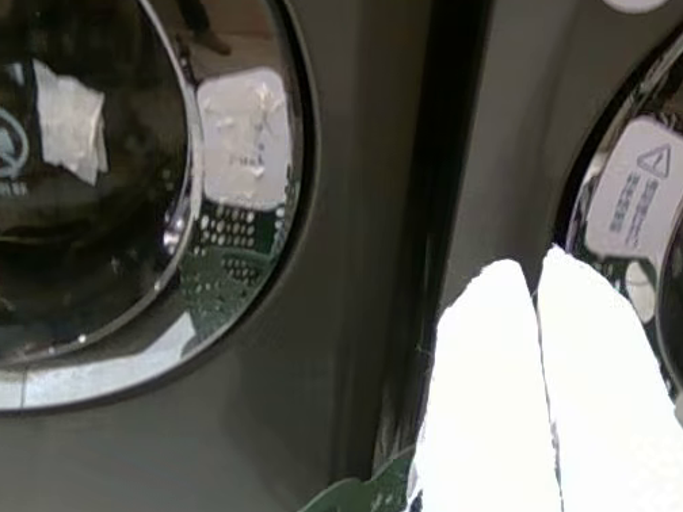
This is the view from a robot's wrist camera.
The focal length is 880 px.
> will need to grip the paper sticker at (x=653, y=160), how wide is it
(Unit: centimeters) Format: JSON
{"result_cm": 5.2}
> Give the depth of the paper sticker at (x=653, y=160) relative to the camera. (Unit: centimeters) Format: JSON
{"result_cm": 51.4}
